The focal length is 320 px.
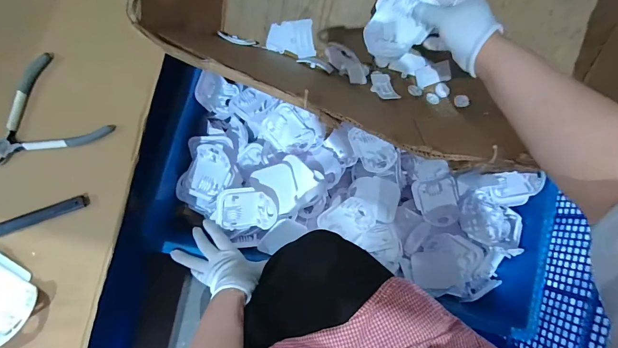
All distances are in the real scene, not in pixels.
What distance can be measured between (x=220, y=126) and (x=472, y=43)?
1.736 feet

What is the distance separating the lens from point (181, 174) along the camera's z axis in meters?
0.68

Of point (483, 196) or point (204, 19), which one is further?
point (483, 196)

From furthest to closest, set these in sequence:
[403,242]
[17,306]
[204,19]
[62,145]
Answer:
[403,242] > [204,19] > [62,145] > [17,306]

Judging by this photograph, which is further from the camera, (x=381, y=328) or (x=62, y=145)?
(x=62, y=145)

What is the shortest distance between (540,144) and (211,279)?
0.51 meters

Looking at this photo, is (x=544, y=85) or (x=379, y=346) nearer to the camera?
(x=544, y=85)

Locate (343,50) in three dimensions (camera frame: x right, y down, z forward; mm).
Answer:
(63, -226, 589)

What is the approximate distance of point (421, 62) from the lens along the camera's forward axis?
583mm

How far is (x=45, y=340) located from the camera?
0.40m

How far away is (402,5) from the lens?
0.45 m

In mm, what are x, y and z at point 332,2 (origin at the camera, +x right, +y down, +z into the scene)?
(40, -302, 565)

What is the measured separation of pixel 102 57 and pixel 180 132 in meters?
0.20

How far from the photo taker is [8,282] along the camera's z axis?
0.38m

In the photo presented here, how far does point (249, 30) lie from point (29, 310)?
513 mm

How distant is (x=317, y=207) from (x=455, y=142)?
0.30 metres

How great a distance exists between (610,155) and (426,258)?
45.8 cm

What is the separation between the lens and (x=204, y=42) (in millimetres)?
580

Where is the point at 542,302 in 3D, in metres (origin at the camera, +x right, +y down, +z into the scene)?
(0.453, 0.250, 0.621)

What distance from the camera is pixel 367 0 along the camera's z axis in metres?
0.56

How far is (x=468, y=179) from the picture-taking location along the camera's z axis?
2.320 feet

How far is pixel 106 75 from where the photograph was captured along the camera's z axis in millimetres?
440

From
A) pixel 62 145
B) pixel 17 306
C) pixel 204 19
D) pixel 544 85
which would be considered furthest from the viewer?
pixel 204 19
